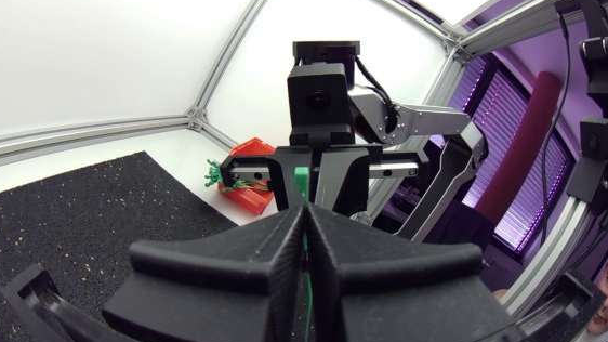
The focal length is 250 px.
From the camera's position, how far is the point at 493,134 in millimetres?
2266

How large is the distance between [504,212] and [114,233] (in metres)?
2.722

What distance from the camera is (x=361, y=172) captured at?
162mm

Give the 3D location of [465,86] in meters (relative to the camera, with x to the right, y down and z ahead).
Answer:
(1.765, -0.872, 2.126)

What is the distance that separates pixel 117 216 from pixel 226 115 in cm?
62.0

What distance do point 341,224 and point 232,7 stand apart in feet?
2.778

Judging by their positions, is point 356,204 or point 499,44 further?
point 499,44

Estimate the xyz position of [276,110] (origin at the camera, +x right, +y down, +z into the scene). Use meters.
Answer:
(-0.097, -0.210, 0.840)

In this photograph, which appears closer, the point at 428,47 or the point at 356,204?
the point at 356,204

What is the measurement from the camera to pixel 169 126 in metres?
0.717

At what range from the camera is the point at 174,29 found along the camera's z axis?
510 mm

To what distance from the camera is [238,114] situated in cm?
86.1

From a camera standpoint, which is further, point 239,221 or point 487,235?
point 487,235

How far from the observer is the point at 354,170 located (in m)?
0.158

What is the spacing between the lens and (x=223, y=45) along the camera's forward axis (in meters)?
0.771

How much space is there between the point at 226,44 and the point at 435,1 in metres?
0.734

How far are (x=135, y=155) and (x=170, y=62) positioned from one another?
295 mm

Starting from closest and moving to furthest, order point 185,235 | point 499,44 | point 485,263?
point 185,235, point 499,44, point 485,263

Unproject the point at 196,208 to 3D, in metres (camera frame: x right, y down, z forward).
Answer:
(-0.227, 0.083, 0.482)

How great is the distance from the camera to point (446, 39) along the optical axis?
65.7 cm

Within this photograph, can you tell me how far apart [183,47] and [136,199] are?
46.7 cm

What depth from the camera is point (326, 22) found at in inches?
29.02

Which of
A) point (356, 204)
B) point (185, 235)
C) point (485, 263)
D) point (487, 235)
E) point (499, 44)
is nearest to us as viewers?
point (356, 204)
